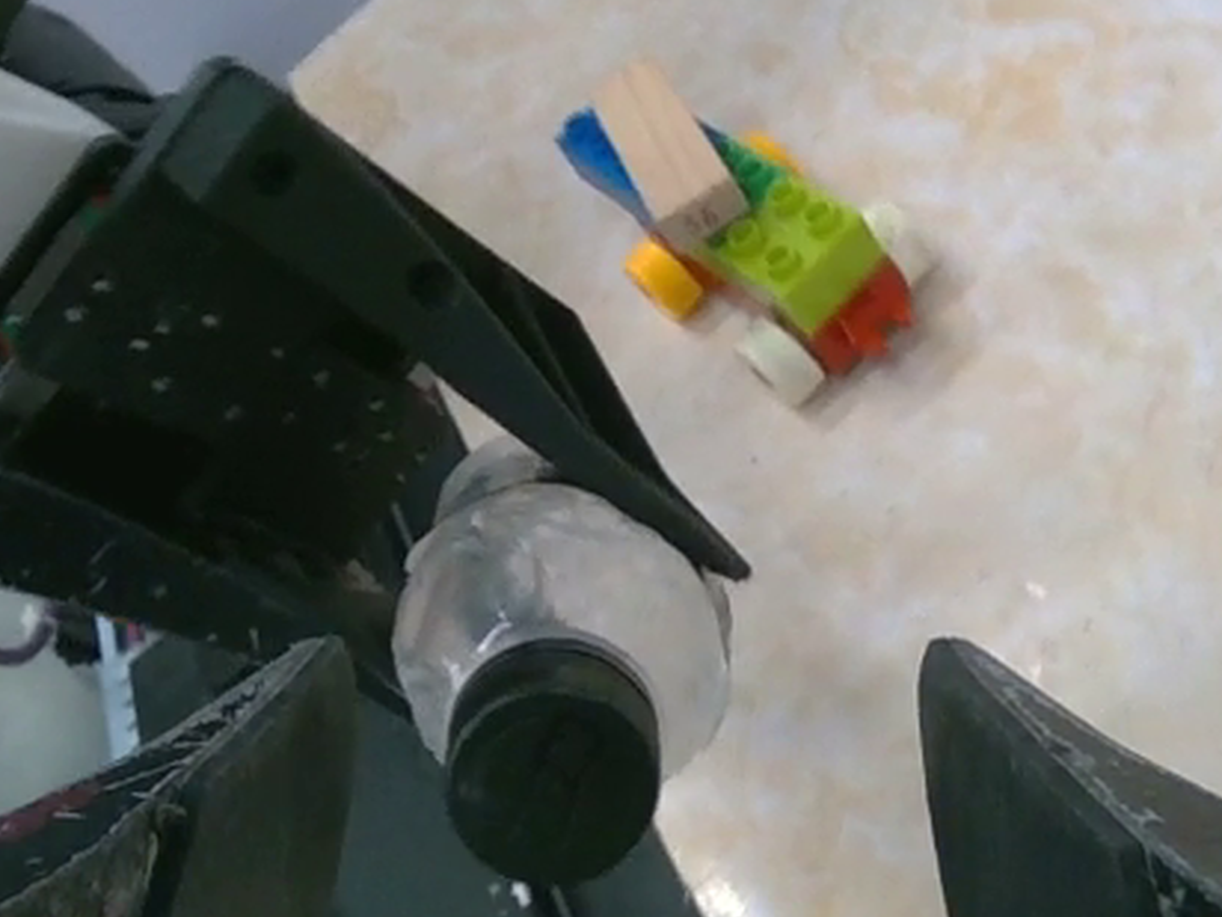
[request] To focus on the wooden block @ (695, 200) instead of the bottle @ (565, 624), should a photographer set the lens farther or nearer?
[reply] farther
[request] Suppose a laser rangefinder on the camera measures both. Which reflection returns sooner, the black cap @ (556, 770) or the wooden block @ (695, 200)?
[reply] the black cap
